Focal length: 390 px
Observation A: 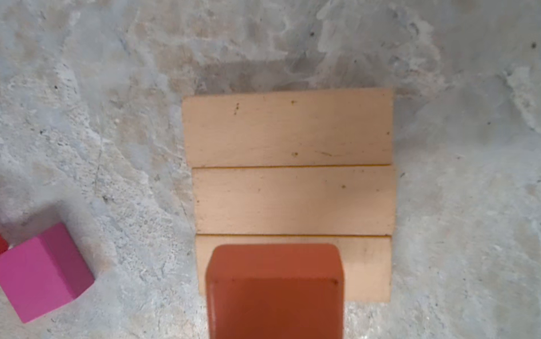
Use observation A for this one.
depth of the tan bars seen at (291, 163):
140 millimetres
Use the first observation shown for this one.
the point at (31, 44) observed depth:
159 millimetres
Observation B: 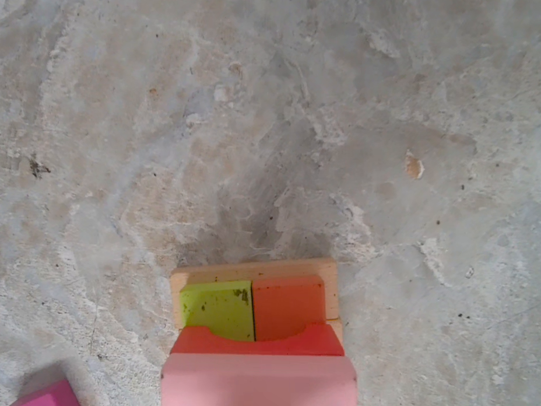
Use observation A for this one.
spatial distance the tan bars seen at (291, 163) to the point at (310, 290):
64 millimetres
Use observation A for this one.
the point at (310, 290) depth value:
81 millimetres
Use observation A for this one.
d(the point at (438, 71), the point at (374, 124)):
32 millimetres
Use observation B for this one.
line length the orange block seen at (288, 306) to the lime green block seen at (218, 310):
29 millimetres
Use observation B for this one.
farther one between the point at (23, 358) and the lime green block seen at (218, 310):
the point at (23, 358)
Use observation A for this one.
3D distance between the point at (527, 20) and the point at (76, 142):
179 millimetres
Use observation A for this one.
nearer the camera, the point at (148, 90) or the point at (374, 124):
the point at (374, 124)
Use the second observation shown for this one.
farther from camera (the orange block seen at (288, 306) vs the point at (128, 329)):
the point at (128, 329)
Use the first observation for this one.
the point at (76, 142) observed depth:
166 millimetres
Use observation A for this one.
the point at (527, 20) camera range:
131 millimetres
